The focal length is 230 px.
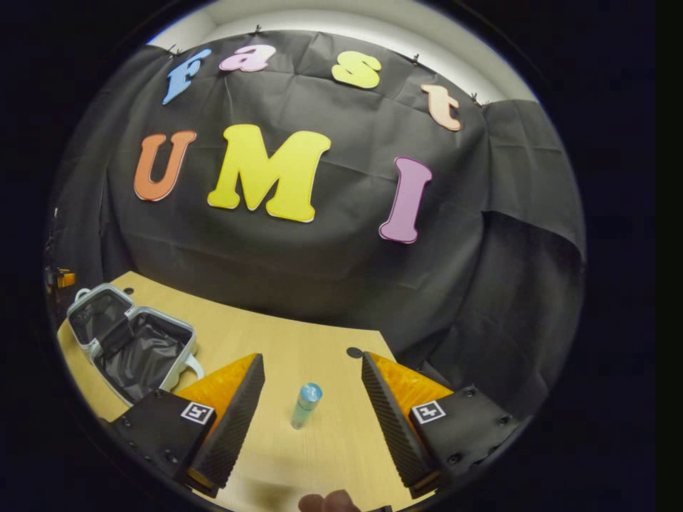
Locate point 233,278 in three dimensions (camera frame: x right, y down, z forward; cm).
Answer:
(-36.2, 8.0, 72.3)

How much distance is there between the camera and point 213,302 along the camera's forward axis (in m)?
0.712

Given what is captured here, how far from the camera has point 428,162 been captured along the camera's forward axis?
0.753 meters

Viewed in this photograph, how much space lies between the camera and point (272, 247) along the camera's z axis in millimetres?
707

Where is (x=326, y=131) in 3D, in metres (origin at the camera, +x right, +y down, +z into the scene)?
(-0.032, -0.469, 0.676)

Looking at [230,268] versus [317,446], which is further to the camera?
[230,268]

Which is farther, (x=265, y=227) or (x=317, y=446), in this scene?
(x=265, y=227)

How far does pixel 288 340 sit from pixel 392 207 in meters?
0.577

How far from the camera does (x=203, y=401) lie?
0.069 meters

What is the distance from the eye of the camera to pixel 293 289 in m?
0.753

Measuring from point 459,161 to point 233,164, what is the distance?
83.3cm

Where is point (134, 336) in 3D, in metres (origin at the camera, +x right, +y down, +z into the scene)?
(-0.490, 0.209, 0.359)

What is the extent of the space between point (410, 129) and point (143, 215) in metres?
1.025

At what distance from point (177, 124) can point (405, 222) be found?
35.65 inches

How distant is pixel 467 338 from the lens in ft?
2.731

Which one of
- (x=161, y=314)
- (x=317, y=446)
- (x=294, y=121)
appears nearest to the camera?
(x=317, y=446)

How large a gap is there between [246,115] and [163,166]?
0.351 metres

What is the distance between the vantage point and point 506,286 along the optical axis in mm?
751

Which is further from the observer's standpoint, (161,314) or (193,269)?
(193,269)

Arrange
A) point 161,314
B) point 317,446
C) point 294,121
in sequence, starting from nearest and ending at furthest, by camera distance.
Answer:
1. point 317,446
2. point 161,314
3. point 294,121

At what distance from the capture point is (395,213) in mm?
753

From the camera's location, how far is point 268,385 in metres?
0.426

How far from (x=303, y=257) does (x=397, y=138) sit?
57.9cm
